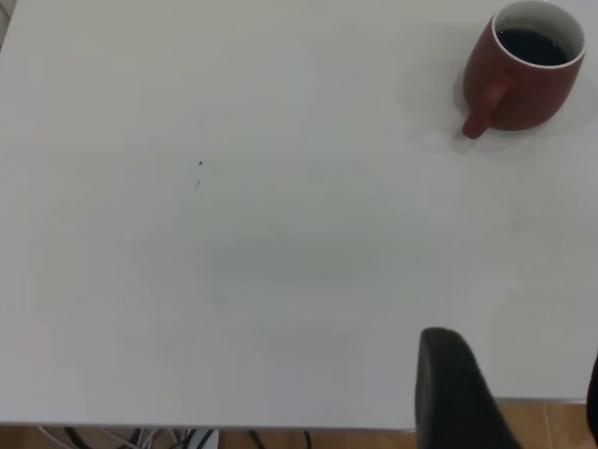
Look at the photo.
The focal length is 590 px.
What's the depth of the red cup near [520, 82] in this frame? 496mm
If I'm looking through this camera, how far away is the spot at pixel [529, 352]? 476mm
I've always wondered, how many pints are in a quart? Two pints
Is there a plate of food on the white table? No, there is no plate of food on the table.
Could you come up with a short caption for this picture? Dark red mug on a white table
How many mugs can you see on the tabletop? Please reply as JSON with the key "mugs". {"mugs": 1}
The spot at pixel [27, 362] is how far from the camera? 480mm
What's the distance from my viewpoint to the spot at pixel [542, 208]? 531mm
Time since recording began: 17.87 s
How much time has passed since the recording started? 17.87 seconds have passed since the recording began.
